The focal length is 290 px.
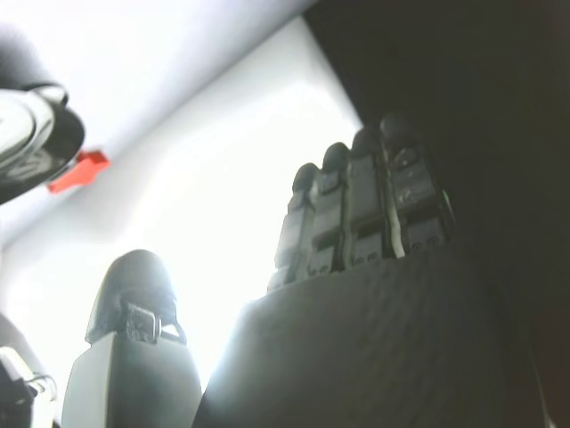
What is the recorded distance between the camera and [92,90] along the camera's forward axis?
0.21 meters

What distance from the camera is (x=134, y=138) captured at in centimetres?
32.5

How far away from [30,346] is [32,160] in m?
0.35

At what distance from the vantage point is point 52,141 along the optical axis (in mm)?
224

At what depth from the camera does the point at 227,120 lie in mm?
334

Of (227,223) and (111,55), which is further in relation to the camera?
(227,223)

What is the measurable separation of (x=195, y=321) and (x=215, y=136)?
0.25 meters

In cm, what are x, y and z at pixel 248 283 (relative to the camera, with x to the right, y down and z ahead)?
(-7.6, 7.6, 39.1)

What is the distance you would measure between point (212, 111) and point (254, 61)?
71 mm

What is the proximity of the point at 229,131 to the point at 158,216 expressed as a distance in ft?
0.46

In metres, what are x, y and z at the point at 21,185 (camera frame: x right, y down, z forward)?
(-0.233, -0.034, 0.236)

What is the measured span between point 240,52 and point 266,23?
0.127ft

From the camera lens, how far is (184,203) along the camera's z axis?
0.36 metres

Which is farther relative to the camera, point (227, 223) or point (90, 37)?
point (227, 223)

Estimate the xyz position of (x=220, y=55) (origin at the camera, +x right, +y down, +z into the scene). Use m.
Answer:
(-0.081, -0.165, 0.282)

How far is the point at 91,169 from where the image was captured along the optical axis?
296 mm

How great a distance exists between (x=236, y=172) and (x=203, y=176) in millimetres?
40

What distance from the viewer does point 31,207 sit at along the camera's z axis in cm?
32.2

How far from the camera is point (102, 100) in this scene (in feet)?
0.76

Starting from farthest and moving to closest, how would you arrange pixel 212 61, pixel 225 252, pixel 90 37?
pixel 225 252 > pixel 212 61 > pixel 90 37

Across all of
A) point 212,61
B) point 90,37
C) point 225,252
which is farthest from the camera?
point 225,252

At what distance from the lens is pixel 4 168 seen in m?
0.22
